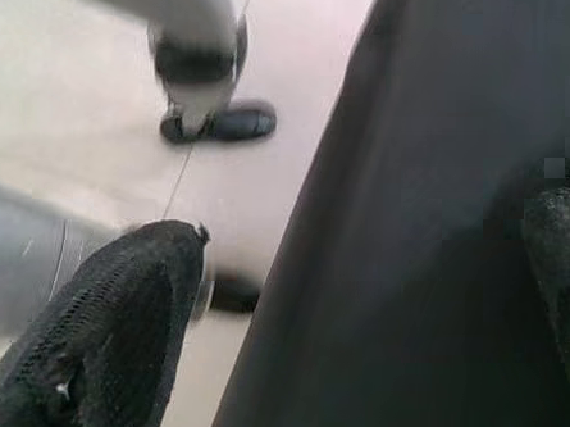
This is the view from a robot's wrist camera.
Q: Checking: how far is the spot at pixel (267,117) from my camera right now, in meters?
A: 0.810 meters or so.
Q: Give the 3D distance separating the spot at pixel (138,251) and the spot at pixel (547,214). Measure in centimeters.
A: The distance is about 7.3 centimeters.
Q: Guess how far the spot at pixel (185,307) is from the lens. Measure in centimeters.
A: Looks like 9.9 centimeters.
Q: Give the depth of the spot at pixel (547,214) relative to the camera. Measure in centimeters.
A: About 9.2 centimeters from the camera.
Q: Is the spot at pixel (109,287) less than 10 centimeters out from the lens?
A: Yes
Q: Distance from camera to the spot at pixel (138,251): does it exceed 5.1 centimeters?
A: Yes
